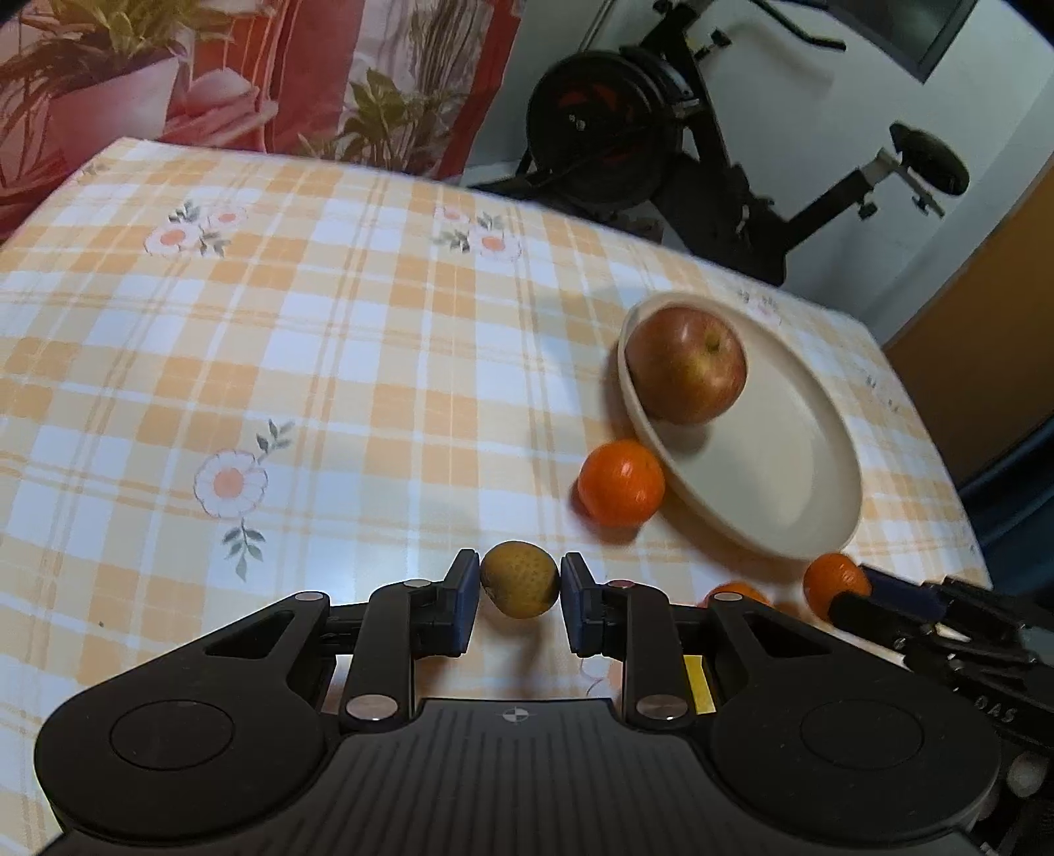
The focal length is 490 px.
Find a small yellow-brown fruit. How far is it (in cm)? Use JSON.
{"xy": [518, 571], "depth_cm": 14.8}
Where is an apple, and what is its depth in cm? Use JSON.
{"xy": [686, 361], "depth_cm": 22.2}
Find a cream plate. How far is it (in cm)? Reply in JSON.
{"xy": [774, 471], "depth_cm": 28.4}
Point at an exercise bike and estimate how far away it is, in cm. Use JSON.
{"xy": [609, 117], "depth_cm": 105.2}
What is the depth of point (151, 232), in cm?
22.3
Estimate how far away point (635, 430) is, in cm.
24.0
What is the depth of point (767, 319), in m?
0.41
